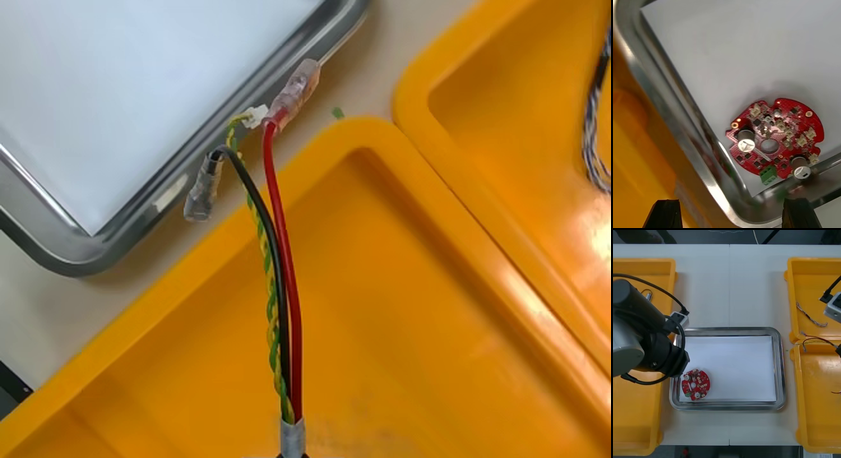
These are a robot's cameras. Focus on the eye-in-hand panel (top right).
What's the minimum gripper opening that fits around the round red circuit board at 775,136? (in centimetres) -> Approximately 9.0 centimetres.
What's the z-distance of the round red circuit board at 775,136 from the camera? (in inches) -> Approximately 8.6 inches.
